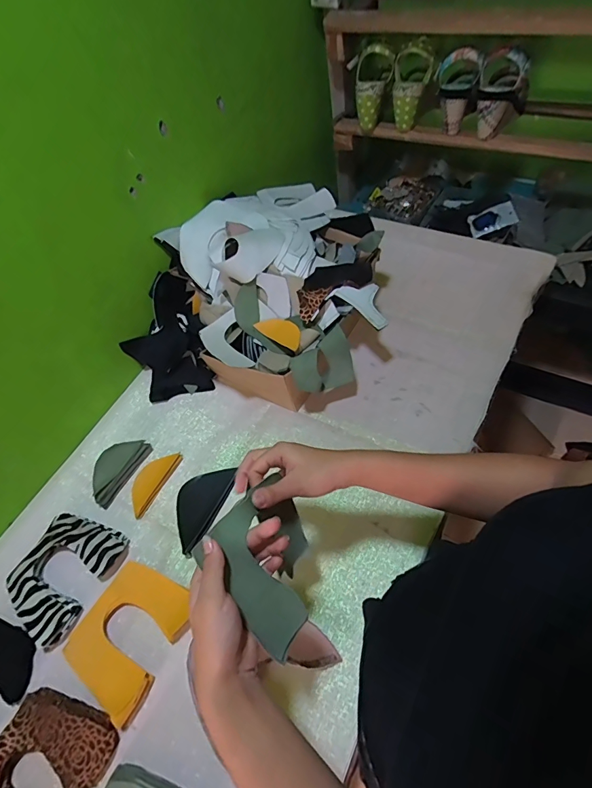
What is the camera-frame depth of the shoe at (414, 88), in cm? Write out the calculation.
Edges: (425, 38), (395, 123)
Real span across the view ~ 18.9 cm
Span in the image = sqrt((425 - 395)**2 + (123 - 38)**2) = 90 px
Focal length ~ 410 px
Depth = focal length * real span / span in the image = 410 * 18.9 / 90 = 86.1 cm
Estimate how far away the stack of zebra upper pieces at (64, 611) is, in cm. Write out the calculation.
Edges: (119, 531), (34, 645)
Real span across the view ~ 20.4 cm
Span in the image = sqrt((119 - 34)**2 + (645 - 531)**2) = 142 px
Depth = focal length * real span / span in the image = 410 * 20.4 / 142 = 58.9 cm
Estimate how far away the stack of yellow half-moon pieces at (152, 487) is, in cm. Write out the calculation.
Edges: (179, 453), (134, 517)
Real span across the view ~ 12.5 cm
Span in the image = sqrt((179 - 134)**2 + (517 - 453)**2) = 78 px
Depth = focal length * real span / span in the image = 410 * 12.5 / 78 = 65.7 cm
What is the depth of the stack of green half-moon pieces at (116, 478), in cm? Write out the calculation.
Edges: (144, 440), (96, 503)
Real span across the view ~ 12.9 cm
Span in the image = sqrt((144 - 96)**2 + (503 - 440)**2) = 79 px
Depth = focal length * real span / span in the image = 410 * 12.9 / 79 = 66.9 cm
